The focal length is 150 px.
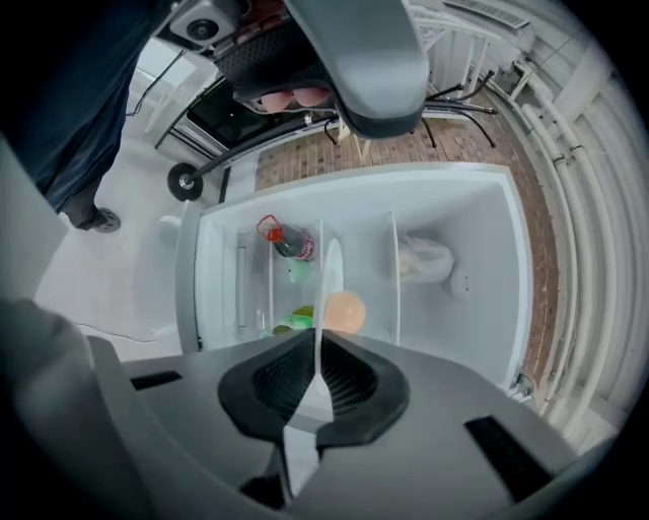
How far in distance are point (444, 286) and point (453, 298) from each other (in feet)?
0.210

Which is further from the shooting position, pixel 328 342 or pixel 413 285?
pixel 413 285

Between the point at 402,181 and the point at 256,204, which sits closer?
the point at 402,181

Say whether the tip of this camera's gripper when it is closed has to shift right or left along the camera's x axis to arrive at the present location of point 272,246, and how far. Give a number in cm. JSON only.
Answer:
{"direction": "left", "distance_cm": 16.2}

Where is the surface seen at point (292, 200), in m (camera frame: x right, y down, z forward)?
(-0.073, -0.129, 0.332)

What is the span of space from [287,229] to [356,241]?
34.1cm

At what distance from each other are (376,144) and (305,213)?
87.7 centimetres

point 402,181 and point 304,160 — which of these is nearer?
point 402,181

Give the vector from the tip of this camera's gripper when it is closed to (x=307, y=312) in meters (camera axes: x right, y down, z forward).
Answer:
(-0.060, 0.163, 0.473)

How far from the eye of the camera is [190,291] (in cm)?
35.1

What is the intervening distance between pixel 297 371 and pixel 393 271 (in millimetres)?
486

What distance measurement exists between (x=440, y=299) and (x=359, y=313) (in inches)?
21.72

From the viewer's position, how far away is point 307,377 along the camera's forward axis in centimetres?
9.5

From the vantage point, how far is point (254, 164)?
1.057m

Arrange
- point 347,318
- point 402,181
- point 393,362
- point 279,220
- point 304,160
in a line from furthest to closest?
1. point 304,160
2. point 279,220
3. point 402,181
4. point 347,318
5. point 393,362

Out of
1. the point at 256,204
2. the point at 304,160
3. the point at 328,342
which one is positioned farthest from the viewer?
the point at 304,160

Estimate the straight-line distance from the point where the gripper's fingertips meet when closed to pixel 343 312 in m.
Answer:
0.039

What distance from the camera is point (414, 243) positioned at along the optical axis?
48.1 cm

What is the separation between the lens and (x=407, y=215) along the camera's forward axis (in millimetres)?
421

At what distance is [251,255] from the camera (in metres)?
0.491

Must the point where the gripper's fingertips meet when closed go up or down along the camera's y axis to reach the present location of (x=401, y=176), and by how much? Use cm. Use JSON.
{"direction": "up", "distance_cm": 20.4}

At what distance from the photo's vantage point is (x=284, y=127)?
56.2 cm

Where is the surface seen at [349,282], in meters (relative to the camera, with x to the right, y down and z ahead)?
(0.113, 0.118, 0.693)

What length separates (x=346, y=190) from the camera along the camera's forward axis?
0.294 metres

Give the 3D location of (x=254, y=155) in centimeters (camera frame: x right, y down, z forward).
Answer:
(-58.9, -84.4, 107.5)

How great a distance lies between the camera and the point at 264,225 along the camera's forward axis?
44.1cm

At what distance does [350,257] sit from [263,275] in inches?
15.43
